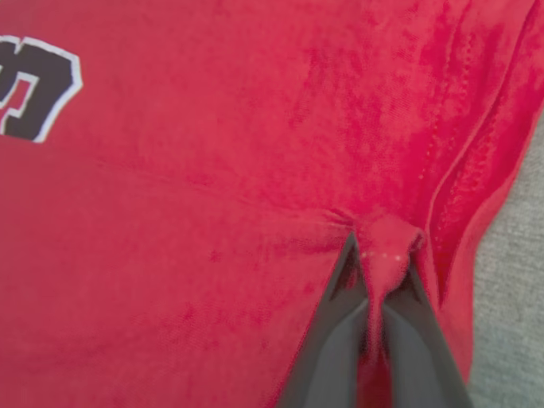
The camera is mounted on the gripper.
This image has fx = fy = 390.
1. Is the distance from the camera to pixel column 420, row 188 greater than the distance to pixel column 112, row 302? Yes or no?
no
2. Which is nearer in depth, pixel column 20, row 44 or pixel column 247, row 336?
The nearer one is pixel column 247, row 336.
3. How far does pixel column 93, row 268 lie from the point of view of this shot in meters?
The depth is 0.129 metres.
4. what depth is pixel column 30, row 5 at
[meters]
About 0.193 metres.
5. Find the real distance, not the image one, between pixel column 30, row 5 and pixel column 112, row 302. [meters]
My estimate is 0.148 metres.
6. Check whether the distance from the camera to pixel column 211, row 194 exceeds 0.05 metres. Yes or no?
yes
